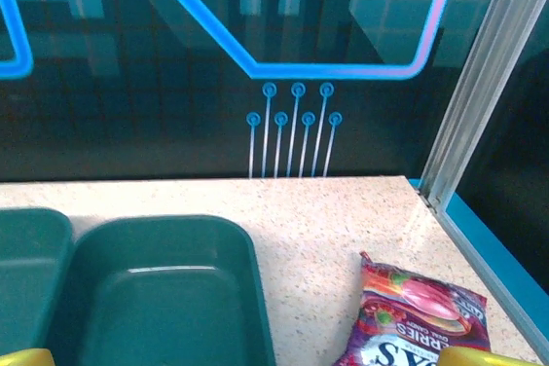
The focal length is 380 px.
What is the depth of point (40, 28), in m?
0.41
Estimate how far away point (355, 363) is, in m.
0.29
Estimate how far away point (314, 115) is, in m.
0.51
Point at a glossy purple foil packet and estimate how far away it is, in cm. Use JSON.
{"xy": [414, 315], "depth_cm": 32.7}
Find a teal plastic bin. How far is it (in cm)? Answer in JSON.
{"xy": [161, 344], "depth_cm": 33.5}
